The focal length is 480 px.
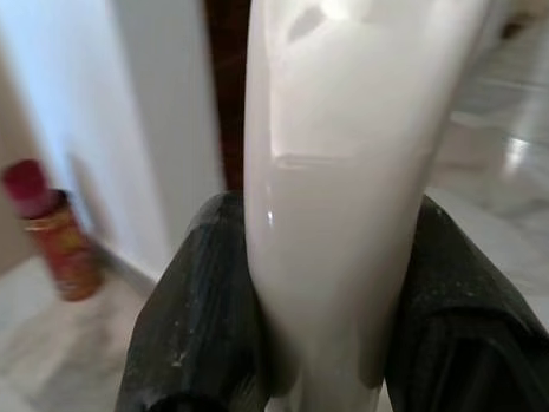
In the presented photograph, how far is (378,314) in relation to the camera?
0.207 feet

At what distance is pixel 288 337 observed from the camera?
0.06 meters

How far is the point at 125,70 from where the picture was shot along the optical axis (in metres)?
0.72

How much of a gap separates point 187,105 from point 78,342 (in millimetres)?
543

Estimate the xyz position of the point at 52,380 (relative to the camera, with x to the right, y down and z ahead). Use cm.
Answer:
(-42.9, 33.8, 90.0)

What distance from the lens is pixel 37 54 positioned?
0.84 meters

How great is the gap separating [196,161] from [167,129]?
0.293ft

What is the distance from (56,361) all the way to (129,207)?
35.0cm

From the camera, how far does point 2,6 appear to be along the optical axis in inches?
32.66

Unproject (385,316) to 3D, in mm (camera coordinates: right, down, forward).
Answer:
(15, 15, 64)

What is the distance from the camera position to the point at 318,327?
0.205 feet

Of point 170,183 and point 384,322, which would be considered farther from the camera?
point 170,183

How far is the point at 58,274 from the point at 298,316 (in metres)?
1.05

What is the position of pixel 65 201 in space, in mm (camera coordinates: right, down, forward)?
(-419, -9, 945)

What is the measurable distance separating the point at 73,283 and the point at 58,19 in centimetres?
54.6

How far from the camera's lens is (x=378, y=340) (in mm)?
66

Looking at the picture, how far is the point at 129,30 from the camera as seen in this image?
701 mm

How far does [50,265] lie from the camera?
0.98m

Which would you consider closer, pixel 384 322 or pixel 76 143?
pixel 384 322

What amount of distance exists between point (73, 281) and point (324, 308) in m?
1.07
